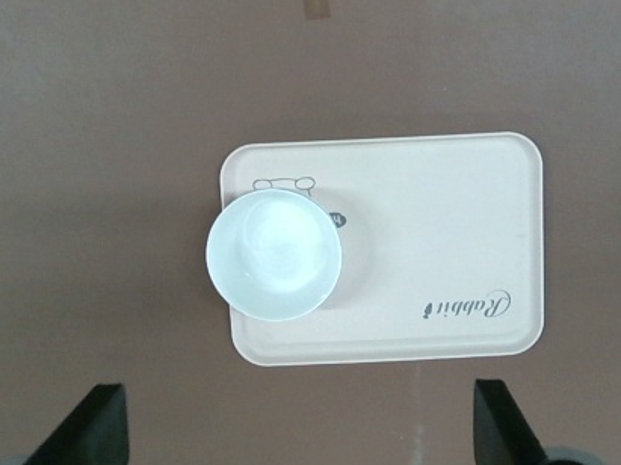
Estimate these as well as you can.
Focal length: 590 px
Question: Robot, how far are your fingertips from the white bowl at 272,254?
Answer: 39.4 cm

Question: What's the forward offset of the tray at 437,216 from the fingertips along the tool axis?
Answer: 40.1 cm

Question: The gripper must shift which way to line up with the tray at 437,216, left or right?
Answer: right

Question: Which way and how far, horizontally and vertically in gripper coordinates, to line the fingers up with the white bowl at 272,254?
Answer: 5.4 cm left, then 5.1 cm down

